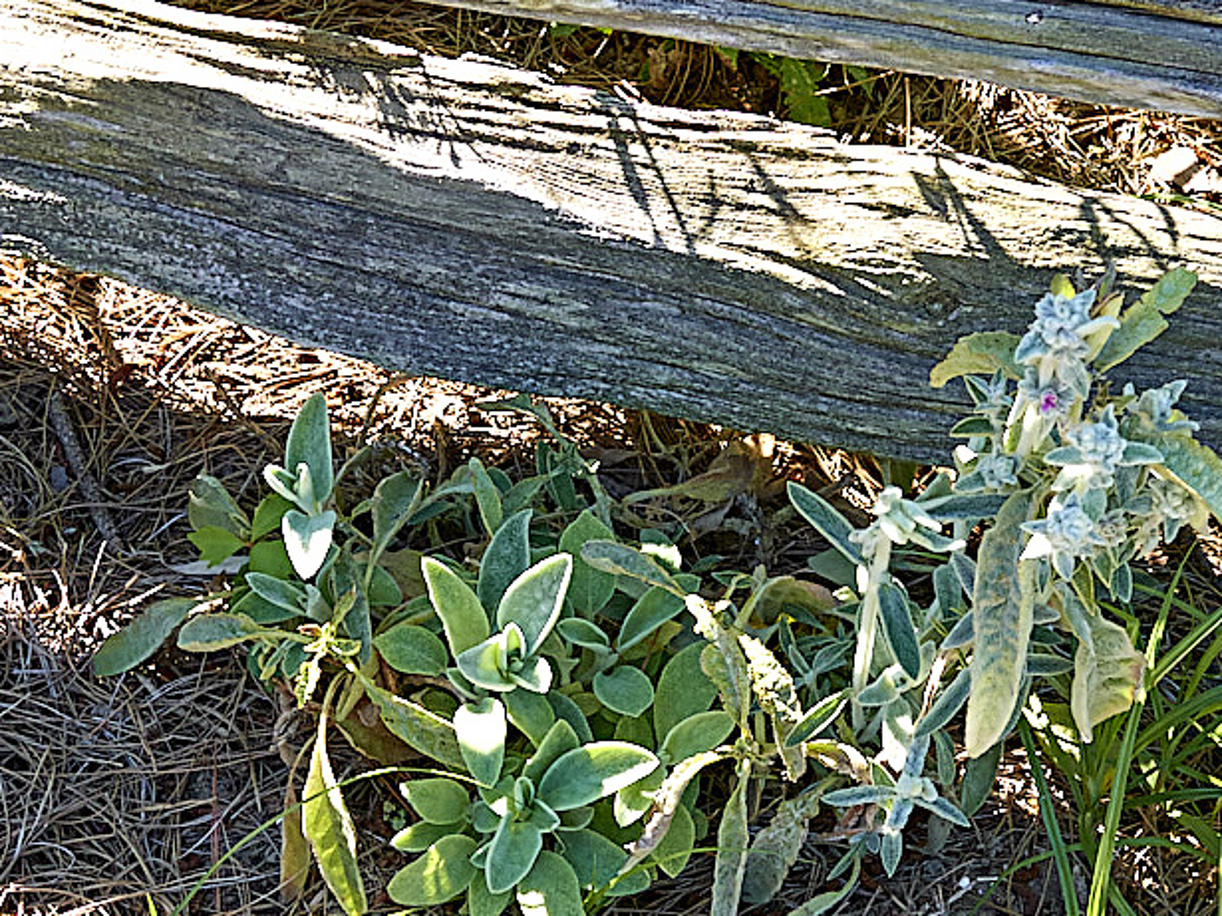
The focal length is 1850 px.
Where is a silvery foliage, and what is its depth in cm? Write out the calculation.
Pixel: (1034, 545)
Edges: (861, 837), (1171, 271)
Size in the image = √((1171 - 861)² + (837 - 271)²) = 645 px
True size ≈ 26.3 cm
Depth = focal length · true size / size in the image = 1850 · 26.3 / 645 = 75.4 cm
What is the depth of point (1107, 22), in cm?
80.3
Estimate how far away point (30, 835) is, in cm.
92.4
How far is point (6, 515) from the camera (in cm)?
99.8
